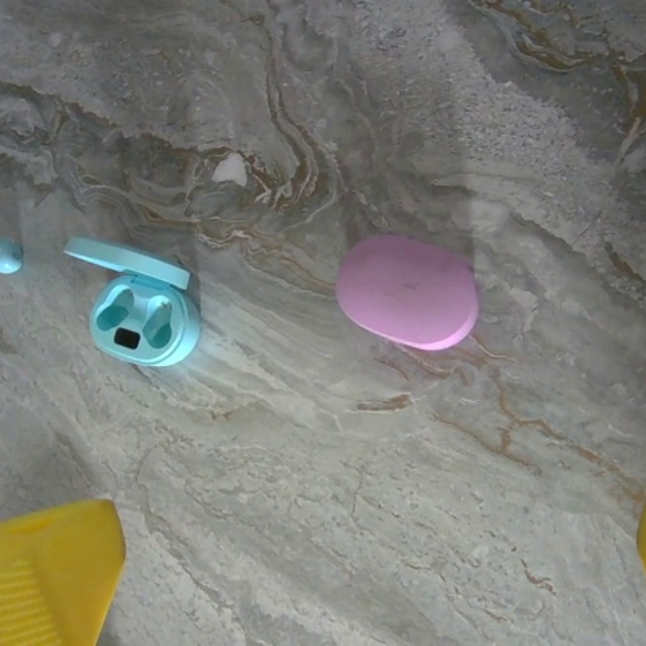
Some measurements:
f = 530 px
(1) Where should a text box go to avoid covering the teal charging case at (146, 322), right or left?
Solution: right
(2) Would cropping away the right half of the photo leave the teal charging case at (146, 322) in it?
Solution: yes
